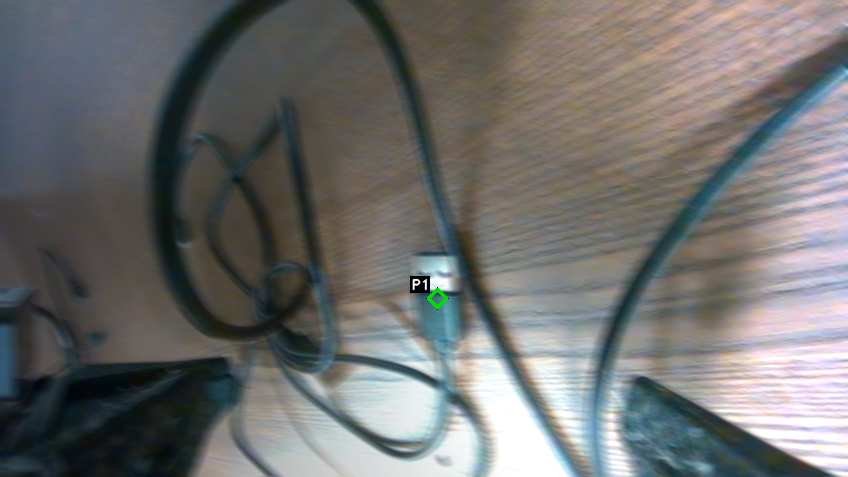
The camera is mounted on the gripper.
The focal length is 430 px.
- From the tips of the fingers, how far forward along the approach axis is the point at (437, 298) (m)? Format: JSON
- {"estimate_m": 0.049}
